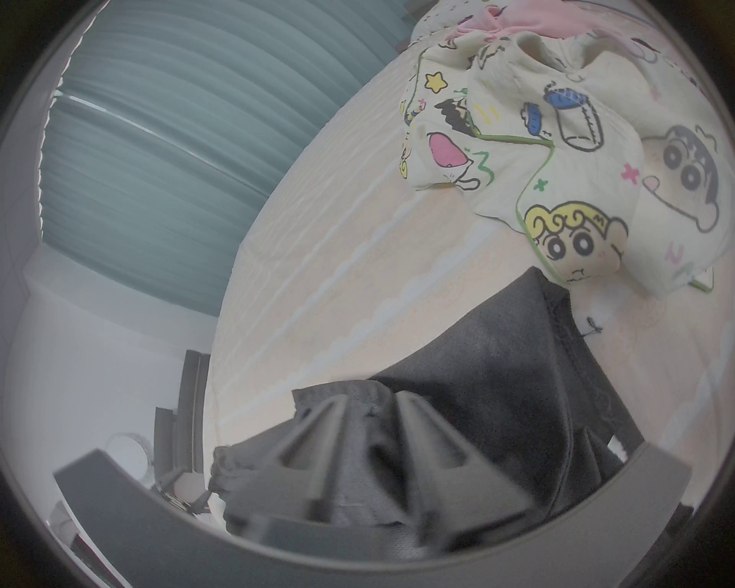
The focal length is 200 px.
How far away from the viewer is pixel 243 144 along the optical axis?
3.128 feet

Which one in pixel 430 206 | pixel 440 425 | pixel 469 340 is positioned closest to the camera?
pixel 440 425

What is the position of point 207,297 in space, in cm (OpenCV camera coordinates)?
(-177.3, 3.9, 183.4)

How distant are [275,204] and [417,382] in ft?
2.75

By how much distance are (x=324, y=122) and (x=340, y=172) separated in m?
1.14

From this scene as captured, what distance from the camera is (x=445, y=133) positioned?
10.1cm

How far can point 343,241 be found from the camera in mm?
224

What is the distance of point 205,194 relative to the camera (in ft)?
3.61

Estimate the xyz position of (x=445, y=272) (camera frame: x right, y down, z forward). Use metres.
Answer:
(0.051, -0.014, 0.124)

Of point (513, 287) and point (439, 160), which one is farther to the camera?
point (439, 160)

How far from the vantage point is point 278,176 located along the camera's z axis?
119.1cm

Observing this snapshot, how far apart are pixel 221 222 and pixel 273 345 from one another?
63.00 inches

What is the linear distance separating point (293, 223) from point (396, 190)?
282 mm

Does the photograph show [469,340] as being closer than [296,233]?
Yes

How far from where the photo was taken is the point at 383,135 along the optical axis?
26.2cm

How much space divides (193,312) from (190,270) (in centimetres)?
67.0

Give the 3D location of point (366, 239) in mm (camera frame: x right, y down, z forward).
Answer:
(-1, -55, 196)

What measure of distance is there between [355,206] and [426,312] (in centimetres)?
17.1

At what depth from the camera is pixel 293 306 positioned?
0.845 ft

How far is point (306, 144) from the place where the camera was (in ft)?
3.56

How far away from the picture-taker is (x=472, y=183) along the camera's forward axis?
9.8cm

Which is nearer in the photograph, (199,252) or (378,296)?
(378,296)

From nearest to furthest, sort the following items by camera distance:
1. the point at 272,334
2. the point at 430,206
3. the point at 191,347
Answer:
the point at 430,206, the point at 272,334, the point at 191,347
